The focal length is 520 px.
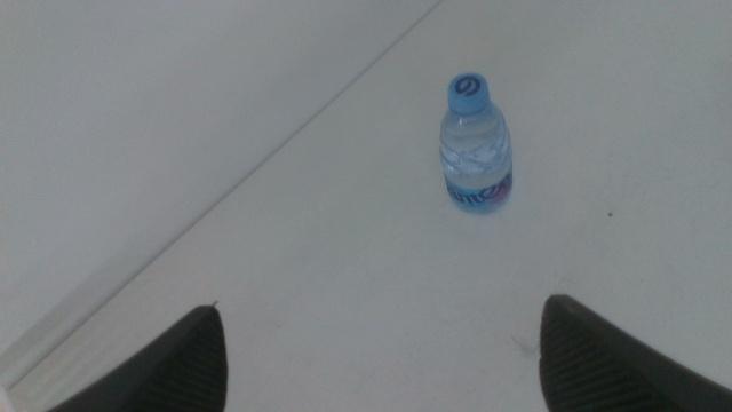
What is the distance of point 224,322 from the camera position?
562mm

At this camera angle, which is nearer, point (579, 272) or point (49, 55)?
point (49, 55)

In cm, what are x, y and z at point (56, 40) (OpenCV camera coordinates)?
(-24.7, -13.2, 40.8)

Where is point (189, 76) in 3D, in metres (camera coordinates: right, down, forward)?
(-0.178, -0.130, 0.506)

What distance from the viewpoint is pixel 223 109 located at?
0.559 meters

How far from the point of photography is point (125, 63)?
0.456 metres

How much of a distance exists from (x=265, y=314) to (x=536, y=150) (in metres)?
0.338

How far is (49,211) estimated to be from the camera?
491 millimetres

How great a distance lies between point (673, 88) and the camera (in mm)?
544

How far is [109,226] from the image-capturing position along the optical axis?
548 millimetres

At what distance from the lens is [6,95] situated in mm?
406

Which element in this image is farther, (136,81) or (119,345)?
(119,345)

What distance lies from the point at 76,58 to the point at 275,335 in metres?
0.312

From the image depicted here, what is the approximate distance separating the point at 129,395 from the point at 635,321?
18.15 inches

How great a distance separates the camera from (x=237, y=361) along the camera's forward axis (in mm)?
536

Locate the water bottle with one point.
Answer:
(474, 144)

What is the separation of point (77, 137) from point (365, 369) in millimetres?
339

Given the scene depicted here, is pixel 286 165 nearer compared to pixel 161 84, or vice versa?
pixel 161 84
